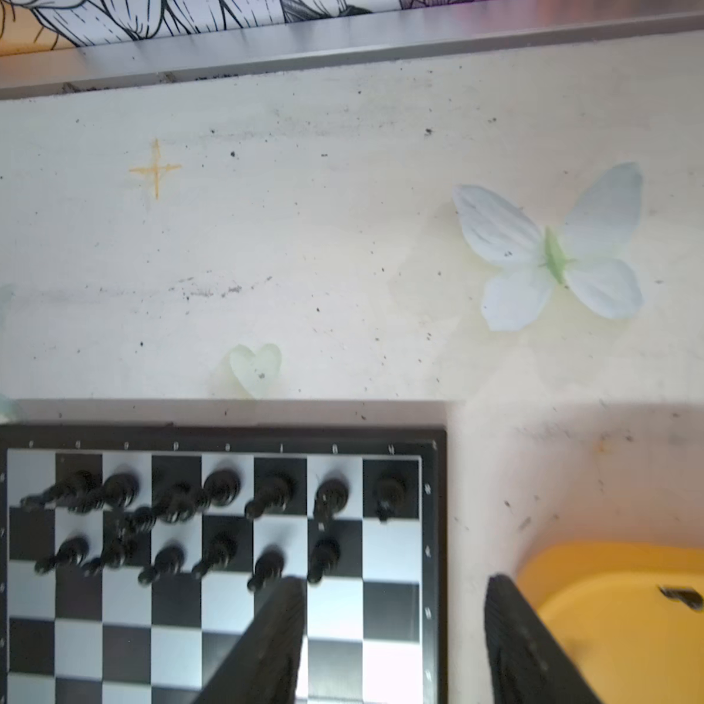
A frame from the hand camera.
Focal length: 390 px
Operator: So how far away from us is the black pawn at <71, 553> in this picture? Answer in a sentence.
Robot: The distance between the lens and the black pawn at <71, 553> is 23 centimeters.
Operator: Distance and direction, both horizontal and vertical, from the gripper's aim to the yellow tray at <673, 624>? Answer in a sentence.
Robot: In its own frame, the gripper should go toward the yellow tray by 15 centimeters right and 12 centimeters down.
Operator: what sideways move puts the gripper in line with the black pawn at <71, 553>? Answer in a sentence.
Robot: Relative to the jaws, the side-to-side position of the black pawn at <71, 553> is 19 centimeters left.
Operator: Forward gap along the tool axis between gripper tips and the yellow tray? Answer in a sentence.
Robot: In the pointing direction, the distance still to close between the jaws and the yellow tray is 7 centimeters.
Operator: How far do I shift left or right to line up with the board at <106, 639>? Answer in a sentence.
Robot: The sideways correction needed to align the end effector with the board is 17 centimeters left.
